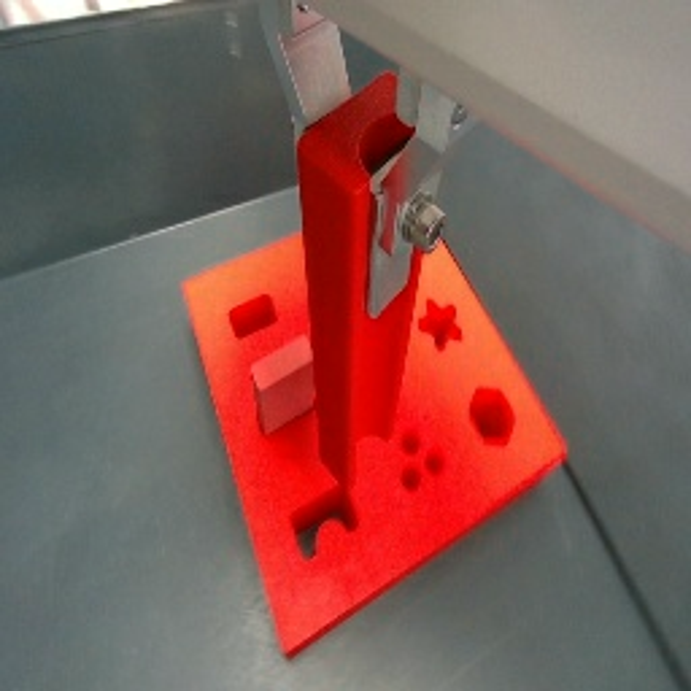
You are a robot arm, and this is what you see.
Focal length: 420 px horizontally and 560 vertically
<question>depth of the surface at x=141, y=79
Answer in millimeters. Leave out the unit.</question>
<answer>367</answer>
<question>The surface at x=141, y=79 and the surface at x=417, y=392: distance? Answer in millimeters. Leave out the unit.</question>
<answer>312</answer>
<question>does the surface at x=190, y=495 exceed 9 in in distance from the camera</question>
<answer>Yes</answer>
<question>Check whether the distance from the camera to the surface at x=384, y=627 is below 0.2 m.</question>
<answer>No</answer>
